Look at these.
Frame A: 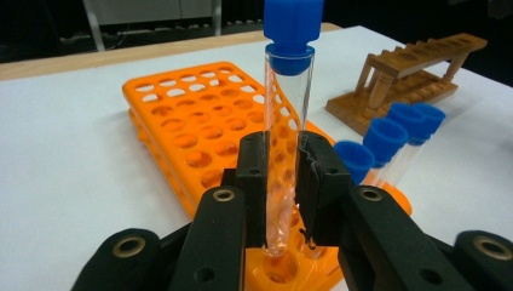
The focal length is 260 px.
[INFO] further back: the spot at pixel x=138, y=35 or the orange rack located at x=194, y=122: the spot at pixel x=138, y=35
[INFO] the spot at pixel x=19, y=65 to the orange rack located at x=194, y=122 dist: 34.0 cm
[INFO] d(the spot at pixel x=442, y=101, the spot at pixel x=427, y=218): 25.9 cm
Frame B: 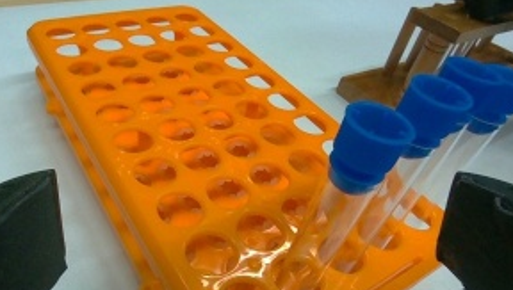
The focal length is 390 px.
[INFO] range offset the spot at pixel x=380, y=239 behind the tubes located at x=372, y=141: 7.1 cm
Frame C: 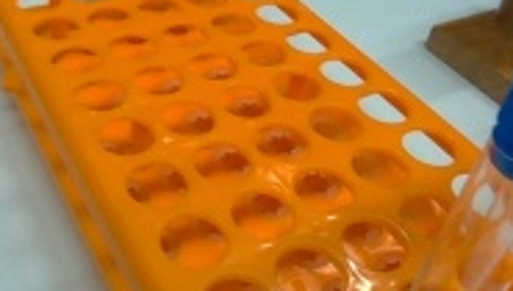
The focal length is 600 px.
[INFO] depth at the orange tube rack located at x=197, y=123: 20.8 cm
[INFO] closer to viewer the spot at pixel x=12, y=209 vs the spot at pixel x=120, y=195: the spot at pixel x=120, y=195
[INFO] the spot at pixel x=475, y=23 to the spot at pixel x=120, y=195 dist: 25.1 cm
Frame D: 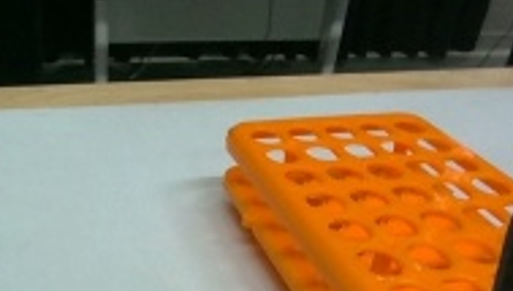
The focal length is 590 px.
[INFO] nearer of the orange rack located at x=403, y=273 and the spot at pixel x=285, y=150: the orange rack located at x=403, y=273
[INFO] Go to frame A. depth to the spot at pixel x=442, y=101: 40.5 cm
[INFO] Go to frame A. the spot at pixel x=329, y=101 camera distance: 33.6 cm
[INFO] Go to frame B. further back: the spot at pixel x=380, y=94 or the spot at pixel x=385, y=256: the spot at pixel x=380, y=94
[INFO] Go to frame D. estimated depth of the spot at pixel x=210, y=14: 187.9 cm
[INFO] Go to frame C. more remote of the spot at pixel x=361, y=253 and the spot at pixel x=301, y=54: the spot at pixel x=301, y=54
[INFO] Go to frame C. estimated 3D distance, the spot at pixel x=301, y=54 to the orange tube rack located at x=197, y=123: 5.5 cm
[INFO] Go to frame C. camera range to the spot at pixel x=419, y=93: 31.5 cm
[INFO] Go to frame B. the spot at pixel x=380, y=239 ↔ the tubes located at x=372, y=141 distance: 8.5 cm
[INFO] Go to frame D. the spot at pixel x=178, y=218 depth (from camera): 33.2 cm
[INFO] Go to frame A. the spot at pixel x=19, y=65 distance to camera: 37.5 cm
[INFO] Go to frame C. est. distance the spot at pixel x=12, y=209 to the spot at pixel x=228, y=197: 9.5 cm
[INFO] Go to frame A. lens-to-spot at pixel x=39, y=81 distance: 31.9 cm
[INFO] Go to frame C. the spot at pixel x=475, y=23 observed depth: 34.5 cm
